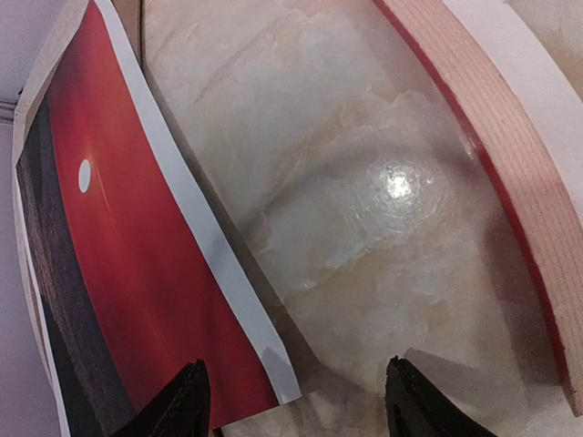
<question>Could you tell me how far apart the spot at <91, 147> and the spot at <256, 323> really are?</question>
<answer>0.186 m</answer>
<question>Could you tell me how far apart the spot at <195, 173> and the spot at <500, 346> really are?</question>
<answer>0.148 m</answer>
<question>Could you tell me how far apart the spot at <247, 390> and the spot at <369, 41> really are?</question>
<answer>0.155 m</answer>
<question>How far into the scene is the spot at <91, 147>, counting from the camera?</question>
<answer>0.206 m</answer>
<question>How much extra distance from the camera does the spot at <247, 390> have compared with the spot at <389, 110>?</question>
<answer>0.024 m</answer>
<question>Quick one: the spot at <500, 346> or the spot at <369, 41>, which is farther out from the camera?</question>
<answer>the spot at <369, 41></answer>
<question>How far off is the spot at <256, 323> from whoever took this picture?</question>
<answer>0.127 m</answer>
